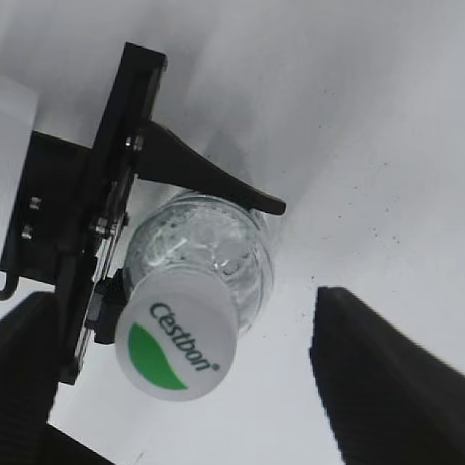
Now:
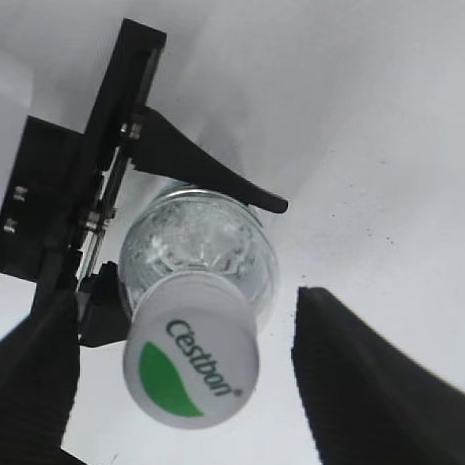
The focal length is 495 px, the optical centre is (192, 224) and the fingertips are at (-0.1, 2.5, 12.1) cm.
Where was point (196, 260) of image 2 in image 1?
[190, 258]
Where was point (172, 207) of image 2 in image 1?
[173, 212]
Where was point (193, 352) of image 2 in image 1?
[174, 332]
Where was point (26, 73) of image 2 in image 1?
[32, 95]
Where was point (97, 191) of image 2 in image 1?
[107, 200]
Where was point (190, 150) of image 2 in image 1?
[192, 159]
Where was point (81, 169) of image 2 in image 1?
[89, 179]
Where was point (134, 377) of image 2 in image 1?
[125, 355]
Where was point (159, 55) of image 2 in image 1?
[160, 73]
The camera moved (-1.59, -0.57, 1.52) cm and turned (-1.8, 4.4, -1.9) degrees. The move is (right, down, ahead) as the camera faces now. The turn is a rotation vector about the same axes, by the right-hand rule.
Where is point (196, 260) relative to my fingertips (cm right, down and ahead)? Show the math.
Same point in image 1: (190, 258)
Lens distortion: small
Without the rotation = (190, 258) rotated by (1.8, -4.4, 1.9) degrees = (151, 242)
Parallax in x = 151 − 196 = -45 px
Pixels from centre = 151 − 192 = -41 px
Depth = (focal length × move right − pixels from centre × move ahead) / parallax = (495 × (-1.59) − (-41) × 1.52) / (-45) = (-787.05 − (-62.32)) / (-45) = -724.73 / (-45) = 16.1 cm
Right of the camera = (x − centre x) × depth / focal length = (196 − 192) × 16.1 / 495 = 0.1 cm
Down from the camera = (y − centre y) × depth / focal length = (260 − 224) × 16.1 / 495 = 1.2 cm
From the fingertips = (right, down, depth) − fingertips = (0.1, 1.2, 16.1) − (-0.1, 2.5, 12.1) = (0.2, -1.3, 4.0) cm
Would closing now pinch that exact spot? no
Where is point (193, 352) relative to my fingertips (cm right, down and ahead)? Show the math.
Same point in image 1: (174, 332)
Lens distortion: small
Without the rotation = (174, 332) rotated by (1.8, -4.4, 1.9) degrees = (133, 315)
Parallax in x = 133 − 193 = -60 px
Pixels from centre = 133 − 192 = -59 px
Depth = (focal length × move right − pixels from centre × move ahead) / parallax = (495 × (-1.59) − (-59) × 1.52) / (-60) = (-787.05 − (-89.68)) / (-60) = -697.37 / (-60) = 11.6 cm
Right of the camera = (x − centre x) × depth / focal length = (193 − 192) × 11.6 / 495 = 0.0 cm
Down from the camera = (y − centre y) × depth / focal length = (352 − 224) × 11.6 / 495 = 3.0 cm
From the fingertips = (right, down, depth) − fingertips = (0.0, 3.0, 11.6) − (-0.1, 2.5, 12.1) = (0.1, 0.5, -0.5) cm
Would closing now pinch that exact spot? yes
